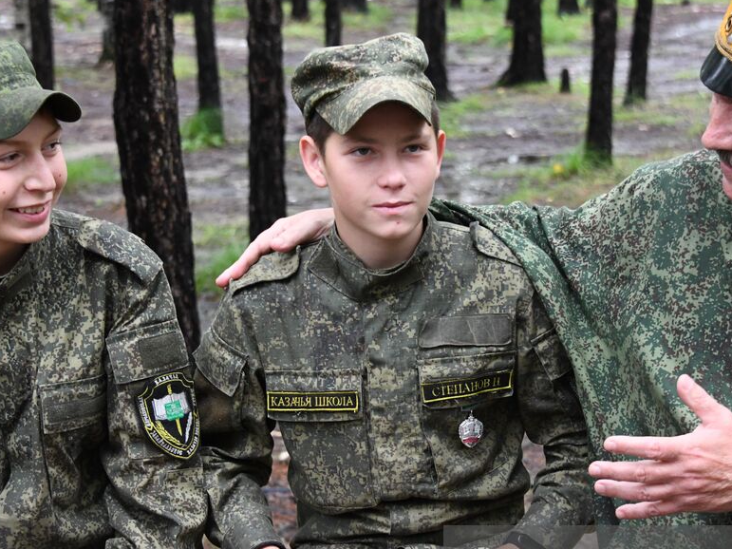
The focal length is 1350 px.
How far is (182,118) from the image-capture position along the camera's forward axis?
15.4m

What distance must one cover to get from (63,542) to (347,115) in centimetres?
107

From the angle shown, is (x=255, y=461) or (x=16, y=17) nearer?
(x=255, y=461)

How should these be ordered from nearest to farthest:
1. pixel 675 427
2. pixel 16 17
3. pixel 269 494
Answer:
pixel 675 427 < pixel 269 494 < pixel 16 17

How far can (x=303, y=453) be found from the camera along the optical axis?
9.39 ft

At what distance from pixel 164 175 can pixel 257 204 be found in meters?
2.48

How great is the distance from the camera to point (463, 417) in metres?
2.83

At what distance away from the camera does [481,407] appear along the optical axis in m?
2.84

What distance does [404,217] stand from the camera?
2.68 metres

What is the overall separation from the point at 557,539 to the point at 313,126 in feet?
3.27

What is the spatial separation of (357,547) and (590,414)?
0.57 metres

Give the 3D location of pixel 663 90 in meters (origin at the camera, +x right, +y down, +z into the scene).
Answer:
(3.71, -2.30, 16.69)

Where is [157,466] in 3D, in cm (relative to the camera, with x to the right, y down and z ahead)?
(-43, 39, 278)

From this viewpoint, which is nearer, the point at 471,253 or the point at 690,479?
the point at 690,479

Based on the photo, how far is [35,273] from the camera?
280cm

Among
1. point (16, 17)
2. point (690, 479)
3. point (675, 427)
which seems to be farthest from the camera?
point (16, 17)

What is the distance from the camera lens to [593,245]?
2.84 m

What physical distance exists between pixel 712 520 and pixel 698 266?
496 mm

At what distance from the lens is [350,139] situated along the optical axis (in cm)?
269

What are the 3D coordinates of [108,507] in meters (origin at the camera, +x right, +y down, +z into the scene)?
(-0.54, 0.49, 2.86)

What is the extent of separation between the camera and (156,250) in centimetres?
498

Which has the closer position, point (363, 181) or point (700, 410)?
point (700, 410)

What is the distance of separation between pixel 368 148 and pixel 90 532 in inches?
39.2
